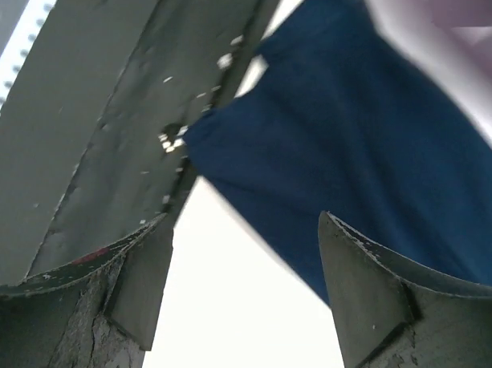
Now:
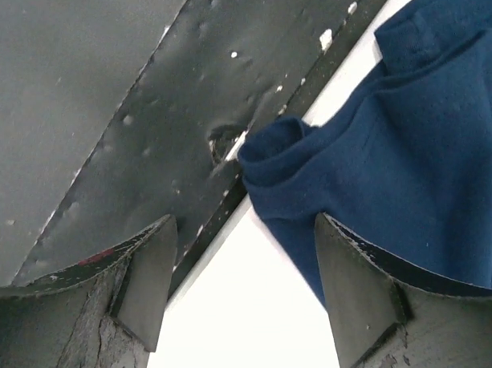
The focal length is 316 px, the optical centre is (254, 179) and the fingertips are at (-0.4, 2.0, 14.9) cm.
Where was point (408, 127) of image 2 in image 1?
[293, 102]
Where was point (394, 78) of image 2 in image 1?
[278, 75]
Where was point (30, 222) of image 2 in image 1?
[47, 204]
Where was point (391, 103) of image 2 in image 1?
[279, 90]
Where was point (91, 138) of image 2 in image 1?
[84, 141]
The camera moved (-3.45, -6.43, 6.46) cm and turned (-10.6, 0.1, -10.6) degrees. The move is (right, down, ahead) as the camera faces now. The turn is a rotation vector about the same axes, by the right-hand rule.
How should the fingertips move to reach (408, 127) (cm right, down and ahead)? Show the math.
Same point in image 1: (293, 102)
Lens distortion: small
Without the rotation = (293, 102) rotated by (10.6, -0.1, 10.6) degrees = (315, 46)
Disparity in x = 315 − 408 = -93 px
Pixels from centre = 315 − 254 = 61 px
Depth = (focal length × move right − pixels from centre × move ahead) / disparity = (316 × (-3.45) − 61 × 6.46) / (-93) = (-1090.2 − 394.06) / (-93) = -1484.26 / (-93) = 16.0 cm
Right of the camera = (x − centre x) × depth / focal length = (408 − 254) × 16.0 / 316 = 7.8 cm
Down from the camera = (y − centre y) × depth / focal length = (127 − 179) × 16.0 / 316 = -2.6 cm
From the fingertips = (right, down, depth) − fingertips = (7.8, -2.6, 16.0) − (-0.4, 2.0, 14.9) = (8.2, -4.6, 1.1) cm
Is that point where the fingertips would close? no
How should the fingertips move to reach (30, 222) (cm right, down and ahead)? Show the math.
Same point in image 1: (47, 204)
Lens distortion: small
Without the rotation = (47, 204) rotated by (10.6, -0.1, 10.6) degrees = (48, 106)
Disparity in y = 106 − 222 = -116 px
Pixels from centre = 106 − 179 = -73 px
Depth = (focal length × move down − pixels from centre × move ahead) / disparity = (316 × (-6.43) − (-73) × 6.46) / (-116) = (-2031.88 − (-471.58)) / (-116) = -1560.3 / (-116) = 13.5 cm
Right of the camera ≈ -9.8 cm
Down from the camera ≈ 1.8 cm
From the fingertips = (right, down, depth) − fingertips = (-9.8, 1.8, 13.5) − (-0.4, 2.0, 14.9) = (-9.4, -0.2, -1.4) cm
Is that point where the fingertips would close? no
